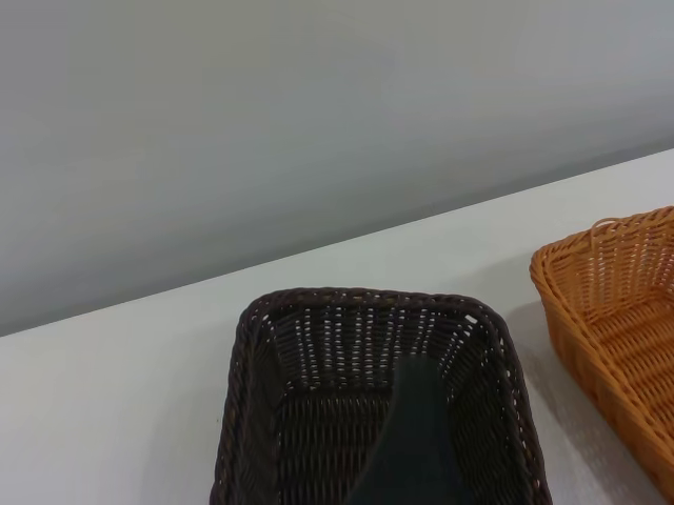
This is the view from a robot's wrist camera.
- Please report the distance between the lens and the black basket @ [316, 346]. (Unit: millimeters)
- 586 mm
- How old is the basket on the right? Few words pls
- Can't tell from the photo
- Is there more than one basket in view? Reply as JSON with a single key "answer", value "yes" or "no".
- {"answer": "yes"}
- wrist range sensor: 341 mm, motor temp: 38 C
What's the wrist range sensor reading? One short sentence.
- The wrist range sensor reads 341 mm.
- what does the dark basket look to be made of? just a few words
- Woven wicker or wicker-like plastic
